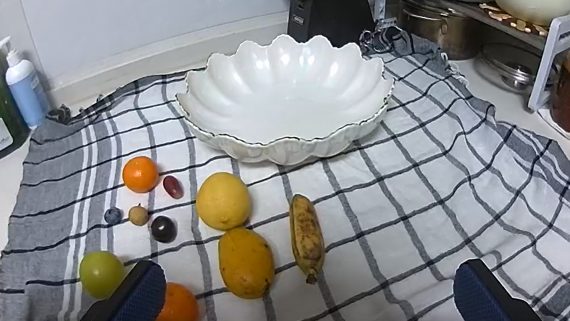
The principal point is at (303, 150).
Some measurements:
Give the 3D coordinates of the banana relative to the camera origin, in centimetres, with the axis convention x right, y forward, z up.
[-0.2, 31.6, -7.1]
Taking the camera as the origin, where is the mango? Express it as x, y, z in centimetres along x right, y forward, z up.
[-5.3, 28.5, -8.7]
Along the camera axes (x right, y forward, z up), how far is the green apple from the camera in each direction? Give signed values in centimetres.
[-19.0, 26.5, -10.2]
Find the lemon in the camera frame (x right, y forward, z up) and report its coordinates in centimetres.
[-8.2, 32.6, -3.9]
